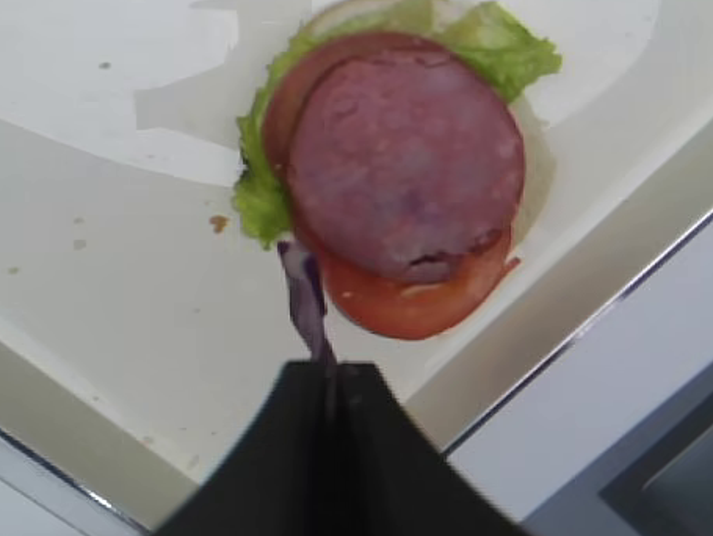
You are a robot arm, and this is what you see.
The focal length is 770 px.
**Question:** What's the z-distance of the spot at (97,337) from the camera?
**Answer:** about 246 mm

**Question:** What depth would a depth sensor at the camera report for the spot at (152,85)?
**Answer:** about 219 mm

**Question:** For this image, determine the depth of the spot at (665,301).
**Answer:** about 265 mm

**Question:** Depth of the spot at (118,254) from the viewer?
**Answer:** about 236 mm

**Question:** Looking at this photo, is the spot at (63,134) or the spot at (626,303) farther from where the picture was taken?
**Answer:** the spot at (626,303)

